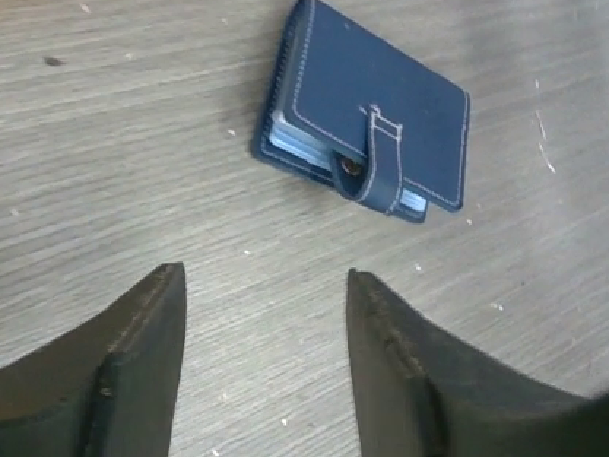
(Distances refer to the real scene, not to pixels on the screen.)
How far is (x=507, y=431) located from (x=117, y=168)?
0.722 feet

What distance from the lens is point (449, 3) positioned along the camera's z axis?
0.347 m

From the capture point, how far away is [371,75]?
0.283 metres

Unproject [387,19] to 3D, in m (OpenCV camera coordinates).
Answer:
(0.043, -0.108, 0.324)

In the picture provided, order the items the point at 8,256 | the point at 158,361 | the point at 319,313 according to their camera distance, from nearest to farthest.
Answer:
the point at 158,361 < the point at 8,256 < the point at 319,313

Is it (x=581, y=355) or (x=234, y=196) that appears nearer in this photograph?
(x=234, y=196)

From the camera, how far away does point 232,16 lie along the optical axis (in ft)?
0.909

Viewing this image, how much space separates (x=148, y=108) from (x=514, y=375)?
20.5 centimetres

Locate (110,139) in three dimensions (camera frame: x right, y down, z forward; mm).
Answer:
(-78, -36, 247)

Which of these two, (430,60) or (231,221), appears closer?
(231,221)

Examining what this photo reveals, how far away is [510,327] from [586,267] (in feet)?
0.252

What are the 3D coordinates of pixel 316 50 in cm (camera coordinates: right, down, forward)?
(0.5, -7.6, 26.6)

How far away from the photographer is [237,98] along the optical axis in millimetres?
277

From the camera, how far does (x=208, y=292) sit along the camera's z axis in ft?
0.877

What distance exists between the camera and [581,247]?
40.0 cm

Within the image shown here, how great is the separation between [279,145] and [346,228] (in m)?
0.056

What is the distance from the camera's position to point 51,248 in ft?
0.768

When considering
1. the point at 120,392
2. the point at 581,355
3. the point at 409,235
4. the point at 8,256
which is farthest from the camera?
the point at 581,355

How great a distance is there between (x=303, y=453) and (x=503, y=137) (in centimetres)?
20.7

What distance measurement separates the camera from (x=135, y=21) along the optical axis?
0.253 metres

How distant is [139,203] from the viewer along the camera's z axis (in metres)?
0.252

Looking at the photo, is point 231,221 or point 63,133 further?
point 231,221

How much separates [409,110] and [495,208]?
0.100 meters
